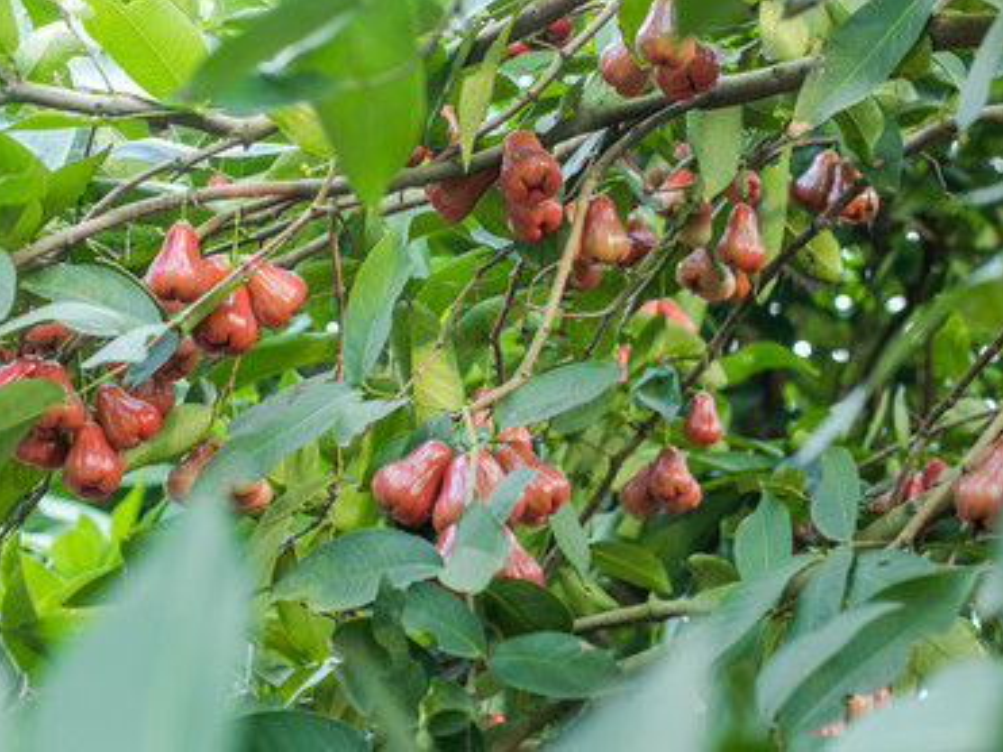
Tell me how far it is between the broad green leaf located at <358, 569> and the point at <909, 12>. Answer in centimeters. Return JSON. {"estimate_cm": 55}
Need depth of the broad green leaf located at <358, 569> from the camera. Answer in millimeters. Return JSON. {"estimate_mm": 1385}
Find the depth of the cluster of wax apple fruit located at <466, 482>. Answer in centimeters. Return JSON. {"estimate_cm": 149}
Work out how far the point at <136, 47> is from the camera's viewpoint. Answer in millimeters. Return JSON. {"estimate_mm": 1651}
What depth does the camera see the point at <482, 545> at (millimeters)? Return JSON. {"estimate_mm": 1327}
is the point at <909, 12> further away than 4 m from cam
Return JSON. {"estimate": false}
